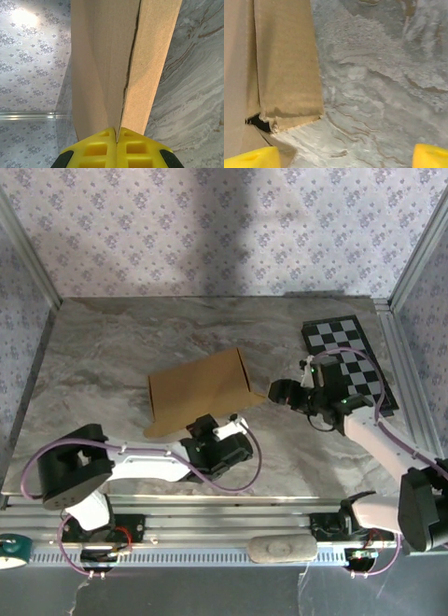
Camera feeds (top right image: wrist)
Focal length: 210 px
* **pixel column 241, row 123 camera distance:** 15.1 cm
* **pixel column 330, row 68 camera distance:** 25.6 cm
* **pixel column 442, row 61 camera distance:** 17.7 cm
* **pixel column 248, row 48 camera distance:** 14.2 cm
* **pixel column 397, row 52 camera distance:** 20.4 cm
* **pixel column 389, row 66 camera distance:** 20.8 cm
